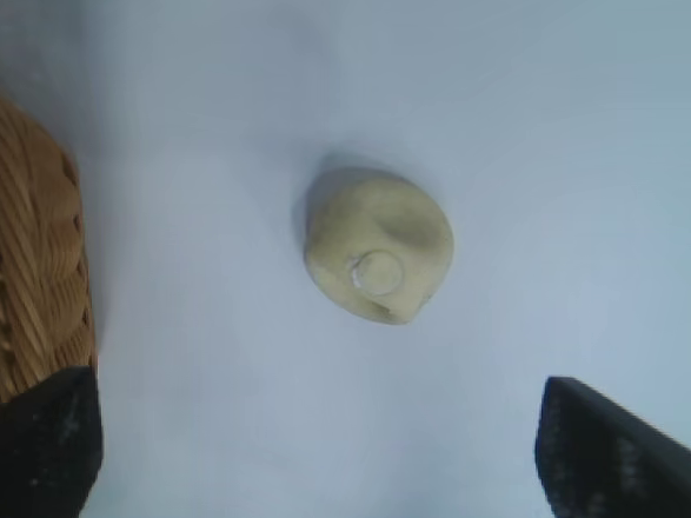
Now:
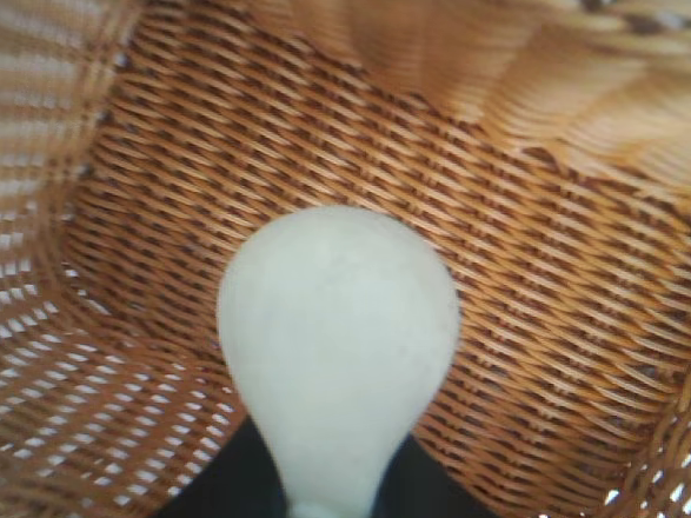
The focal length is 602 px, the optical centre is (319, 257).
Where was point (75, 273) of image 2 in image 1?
out of view
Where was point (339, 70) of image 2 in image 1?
out of view
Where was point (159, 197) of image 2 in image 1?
out of view
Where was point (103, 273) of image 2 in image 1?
out of view
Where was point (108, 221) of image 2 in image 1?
out of view
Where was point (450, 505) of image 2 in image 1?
on the gripper
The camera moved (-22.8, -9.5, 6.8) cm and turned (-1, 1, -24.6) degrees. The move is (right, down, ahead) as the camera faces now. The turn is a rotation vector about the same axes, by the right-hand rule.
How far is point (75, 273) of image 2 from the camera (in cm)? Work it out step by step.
In image 1: out of view, so can't triangulate
Estimated depth ~ 23.6 cm
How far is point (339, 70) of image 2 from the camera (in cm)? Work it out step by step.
In image 1: out of view, so can't triangulate
Estimated depth ~ 20.5 cm
